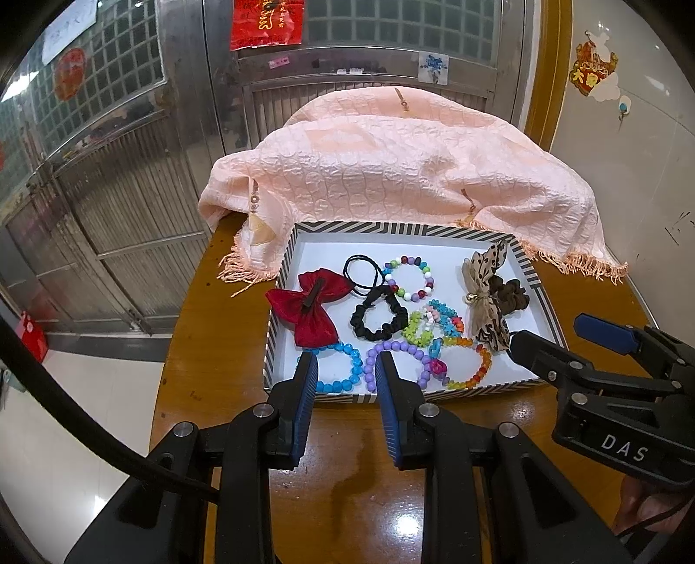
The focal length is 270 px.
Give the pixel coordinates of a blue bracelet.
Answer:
[343,369]

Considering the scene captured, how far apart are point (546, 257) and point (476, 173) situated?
0.19 metres

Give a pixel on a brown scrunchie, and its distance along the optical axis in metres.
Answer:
[511,295], 0.289 metres

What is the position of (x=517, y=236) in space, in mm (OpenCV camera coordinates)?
(299, -98, 396)

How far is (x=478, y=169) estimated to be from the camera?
0.37 meters

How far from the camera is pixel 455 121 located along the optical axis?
0.46 m

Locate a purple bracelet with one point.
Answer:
[400, 354]

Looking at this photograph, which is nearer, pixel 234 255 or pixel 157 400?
pixel 157 400

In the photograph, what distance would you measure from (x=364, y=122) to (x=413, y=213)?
19.7 centimetres

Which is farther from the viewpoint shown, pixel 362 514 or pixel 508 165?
pixel 508 165

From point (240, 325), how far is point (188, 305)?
91mm

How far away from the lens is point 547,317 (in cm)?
26.8

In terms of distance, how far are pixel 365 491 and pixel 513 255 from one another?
0.36 m

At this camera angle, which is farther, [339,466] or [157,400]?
[157,400]

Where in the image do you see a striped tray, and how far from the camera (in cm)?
(283, 278), 29.4 cm

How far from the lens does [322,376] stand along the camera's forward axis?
251 millimetres

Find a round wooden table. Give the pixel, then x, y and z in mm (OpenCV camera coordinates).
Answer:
(196,347), at (-179, 66, 273)

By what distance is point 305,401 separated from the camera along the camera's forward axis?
9.1cm

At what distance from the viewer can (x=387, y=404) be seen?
0.300 ft

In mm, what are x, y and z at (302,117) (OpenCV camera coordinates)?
(-102, -388, 497)

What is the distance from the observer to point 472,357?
0.26 m

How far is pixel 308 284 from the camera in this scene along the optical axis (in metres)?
0.30

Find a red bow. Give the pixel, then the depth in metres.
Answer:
(311, 306), 0.271 metres
